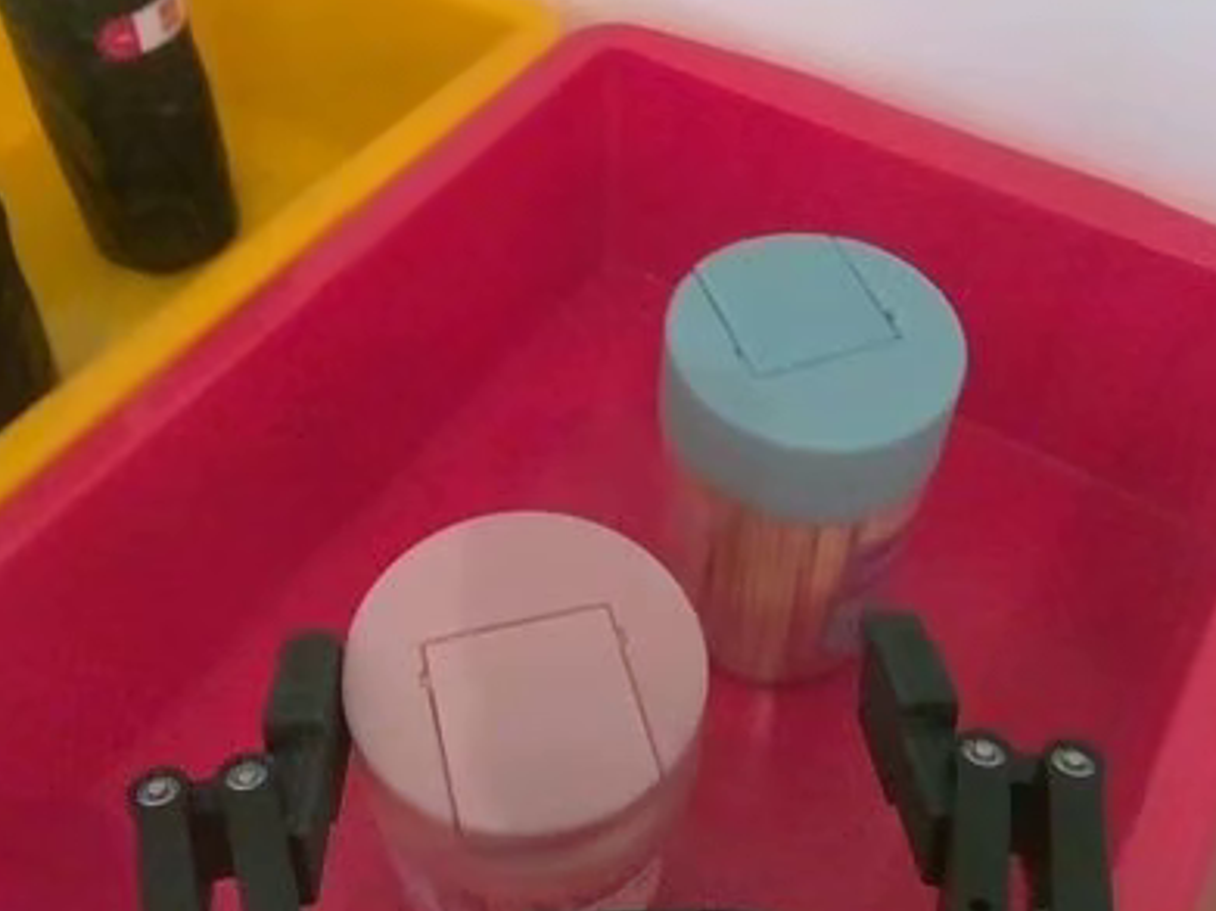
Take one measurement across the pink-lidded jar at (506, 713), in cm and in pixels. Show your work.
Real size ≈ 4.6 cm
Edges: (346, 713), (704, 713)
Apparent size = 704 - 346 = 358 px
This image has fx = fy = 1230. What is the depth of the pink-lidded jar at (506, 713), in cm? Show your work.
Distance from the camera = focal length · real size / apparent size = 1230 · 4.6 / 358 = 15.8 cm
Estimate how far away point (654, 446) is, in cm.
28.5
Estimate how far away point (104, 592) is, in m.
0.22
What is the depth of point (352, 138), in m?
0.35
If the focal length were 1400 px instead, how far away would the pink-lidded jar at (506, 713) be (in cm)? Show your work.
Distance from the camera = focal length · real size / apparent size = 1400 · 4.6 / 358 = 18.0 cm
